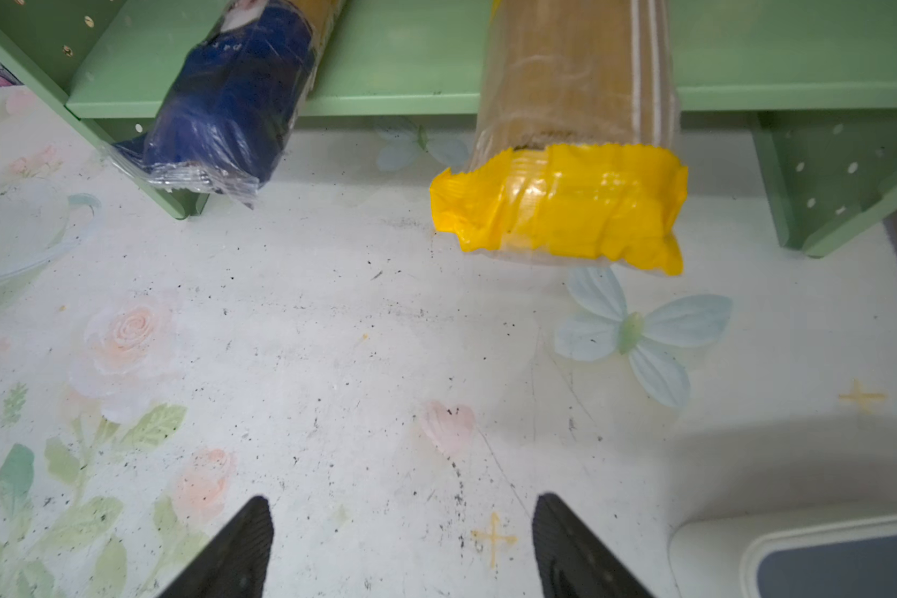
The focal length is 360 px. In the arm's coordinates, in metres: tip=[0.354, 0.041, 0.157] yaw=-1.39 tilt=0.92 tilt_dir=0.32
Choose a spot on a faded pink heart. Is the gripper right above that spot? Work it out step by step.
Faded pink heart: pixel (446, 423)
Spot straight below the gripper: (441, 500)
Offset right in the image ≈ 0.005 m
Offset up in the image ≈ 0.044 m
Image right, in the arm's axes = (cos(yaw), sin(yaw)) = (cos(-1.39), sin(-1.39)) = (0.180, -0.984)
Image up, in the arm's axes = (-sin(yaw), cos(yaw)) = (0.984, 0.180)
Move = offset right × image right + offset up × image up = 0.005 × (0.180, -0.984) + 0.044 × (0.984, 0.180) = (0.044, 0.003) m
New position = tip + move = (0.354, 0.041) + (0.044, 0.003) = (0.398, 0.044) m
Length of the move = √(0.044² + 0.003²) = 0.044 m
Lined up (within 0.02 m)? 0.044 ≥ 0.02, so no
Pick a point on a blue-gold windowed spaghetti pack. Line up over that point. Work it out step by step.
Blue-gold windowed spaghetti pack: pixel (211, 146)
Spot straight below the gripper: (441, 500)
Offset right in the image ≈ -0.076 m
Offset up in the image ≈ 0.126 m
Image right, in the arm's axes = (cos(yaw), sin(yaw)) = (cos(-1.39), sin(-1.39)) = (0.180, -0.984)
Image up, in the arm's axes = (-sin(yaw), cos(yaw)) = (0.984, 0.180)
Move = offset right × image right + offset up × image up = -0.076 × (0.180, -0.984) + 0.126 × (0.984, 0.180) = (0.110, 0.097) m
New position = tip + move = (0.354, 0.041) + (0.110, 0.097) = (0.464, 0.138) m
Length of the move = √(0.110² + 0.097²) = 0.147 m
Already lined up (within 0.02 m)? 0.147 ≥ 0.02, so no
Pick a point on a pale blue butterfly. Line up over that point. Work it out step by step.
Pale blue butterfly: pixel (686, 323)
Spot straight below the gripper: (441, 500)
Offset right in the image ≈ 0.169 m
Offset up in the image ≈ 0.100 m
Image right, in the arm's axes = (cos(yaw), sin(yaw)) = (cos(-1.39), sin(-1.39)) = (0.180, -0.984)
Image up, in the arm's axes = (-sin(yaw), cos(yaw)) = (0.984, 0.180)
Move = offset right × image right + offset up × image up = 0.169 × (0.180, -0.984) + 0.100 × (0.984, 0.180) = (0.129, -0.148) m
New position = tip + move = (0.354, 0.041) + (0.129, -0.148) = (0.483, -0.107) m
Length of the move = √(0.129² + (-0.148)²) = 0.196 m
Already lined up (within 0.02 m)? 0.196 ≥ 0.02, so no
